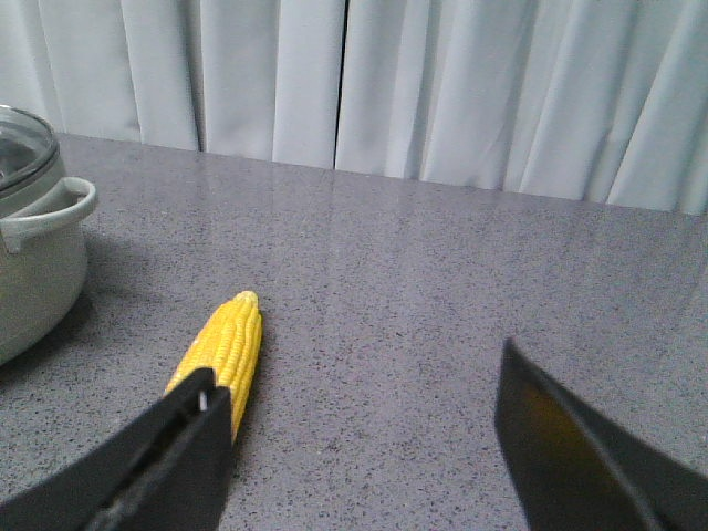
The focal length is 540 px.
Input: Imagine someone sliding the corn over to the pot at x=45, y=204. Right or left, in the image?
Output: left
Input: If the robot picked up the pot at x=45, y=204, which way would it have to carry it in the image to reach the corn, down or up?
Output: down
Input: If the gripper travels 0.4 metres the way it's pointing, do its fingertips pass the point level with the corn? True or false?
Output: true
